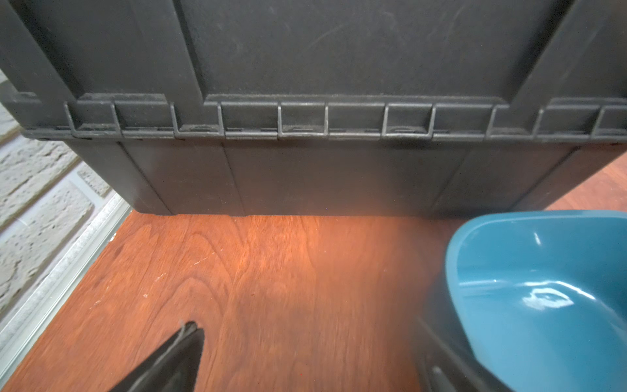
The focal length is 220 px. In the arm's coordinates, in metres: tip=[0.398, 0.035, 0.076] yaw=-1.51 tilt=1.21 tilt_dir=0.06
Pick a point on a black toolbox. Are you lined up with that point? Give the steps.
Black toolbox: pixel (438, 108)
Where the gripper would land if lowered vertically: (310, 354)
Offset right in the image ≈ 0.069 m
Offset up in the image ≈ 0.084 m
Image right, in the arm's axes = (cos(yaw), sin(yaw)) = (cos(-1.51), sin(-1.51)) = (0.061, -0.998)
Image up, in the arm's axes = (-sin(yaw), cos(yaw)) = (0.998, 0.061)
Move = offset right × image right + offset up × image up = 0.069 × (0.061, -0.998) + 0.084 × (0.998, 0.061) = (0.088, -0.064) m
Goal = tip + move = (0.398, 0.035) + (0.088, -0.064) = (0.486, -0.029) m
Length of the move = √(0.088² + (-0.064)²) = 0.109 m
Lined up (within 0.02 m)? 0.109 ≥ 0.02, so no
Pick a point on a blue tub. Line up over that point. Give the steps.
Blue tub: pixel (536, 268)
Where the gripper would land if lowered vertically: (310, 354)
Offset right in the image ≈ 0.165 m
Offset up in the image ≈ 0.045 m
Image right, in the arm's axes = (cos(yaw), sin(yaw)) = (cos(-1.51), sin(-1.51)) = (0.061, -0.998)
Image up, in the arm's axes = (-sin(yaw), cos(yaw)) = (0.998, 0.061)
Move = offset right × image right + offset up × image up = 0.165 × (0.061, -0.998) + 0.045 × (0.998, 0.061) = (0.055, -0.162) m
Goal = tip + move = (0.398, 0.035) + (0.055, -0.162) = (0.453, -0.127) m
Length of the move = √(0.055² + (-0.162)²) = 0.171 m
Lined up to begin with (within 0.02 m)? 0.171 ≥ 0.02, so no
